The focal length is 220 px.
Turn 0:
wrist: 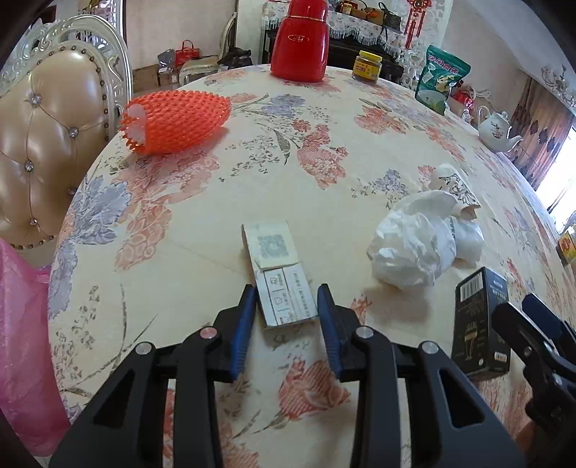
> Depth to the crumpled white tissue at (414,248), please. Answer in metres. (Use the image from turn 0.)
0.116 metres
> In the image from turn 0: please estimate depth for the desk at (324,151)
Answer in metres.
0.245 metres
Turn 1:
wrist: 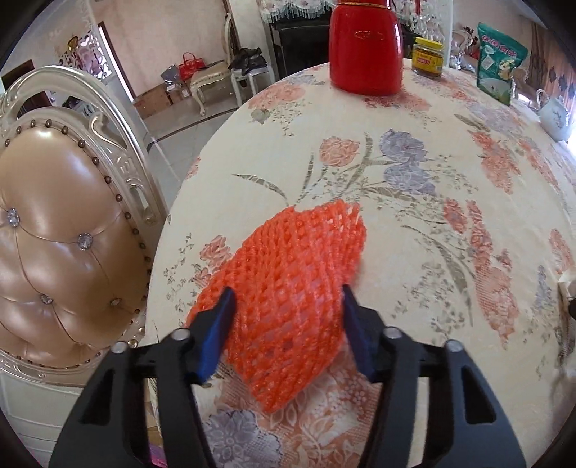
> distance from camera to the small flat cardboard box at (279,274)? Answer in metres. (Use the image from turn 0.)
0.123 metres
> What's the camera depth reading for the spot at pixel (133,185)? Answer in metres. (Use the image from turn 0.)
0.179 metres
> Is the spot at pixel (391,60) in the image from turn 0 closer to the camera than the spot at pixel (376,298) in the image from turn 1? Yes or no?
no
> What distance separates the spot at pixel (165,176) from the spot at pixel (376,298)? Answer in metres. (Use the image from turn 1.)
1.951 metres
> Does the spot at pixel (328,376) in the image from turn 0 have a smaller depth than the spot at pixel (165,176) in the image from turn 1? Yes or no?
yes
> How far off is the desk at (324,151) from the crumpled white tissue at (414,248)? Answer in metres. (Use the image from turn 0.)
0.170 metres
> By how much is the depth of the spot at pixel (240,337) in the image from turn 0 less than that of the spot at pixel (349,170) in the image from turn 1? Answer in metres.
0.126 metres
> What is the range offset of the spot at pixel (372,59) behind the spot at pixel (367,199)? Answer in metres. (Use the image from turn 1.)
0.064 metres
